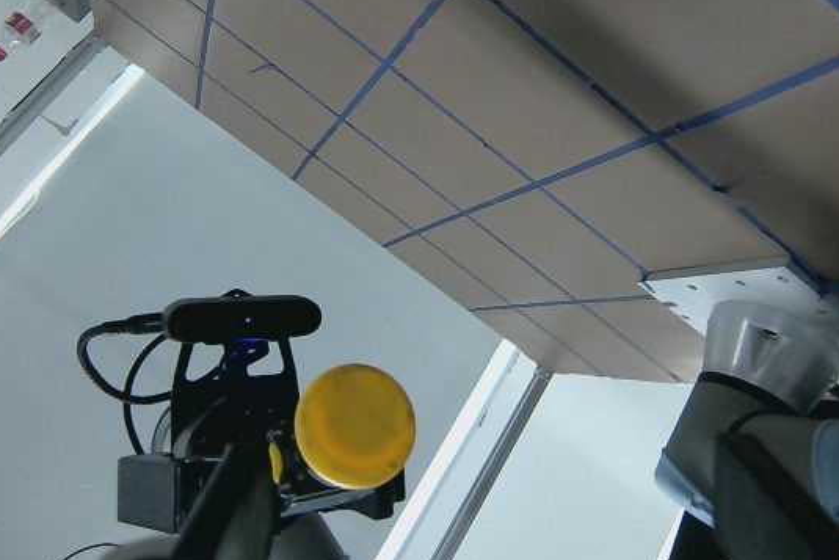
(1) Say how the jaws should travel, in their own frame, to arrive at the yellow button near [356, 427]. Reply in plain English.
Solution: The hand-frame displacement from the fingertips to the yellow button near [356, 427] is 0.037 m to the left, 0.026 m down and 0.071 m forward.
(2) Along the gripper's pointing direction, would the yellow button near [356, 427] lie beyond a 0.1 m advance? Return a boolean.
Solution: False
